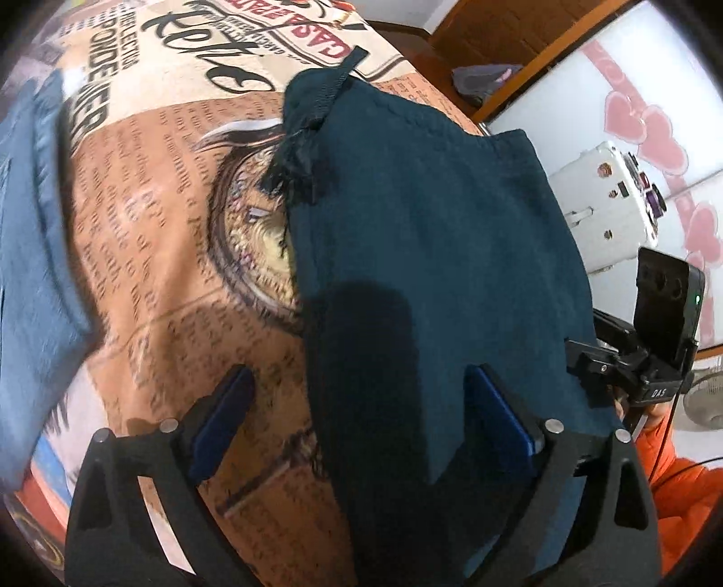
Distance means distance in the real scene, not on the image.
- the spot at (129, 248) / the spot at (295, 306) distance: 0.091 m.
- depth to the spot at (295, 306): 0.132 m.
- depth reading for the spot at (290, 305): 0.131 m.
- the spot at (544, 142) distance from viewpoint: 0.900 m.
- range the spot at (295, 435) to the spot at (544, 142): 1.360 m.
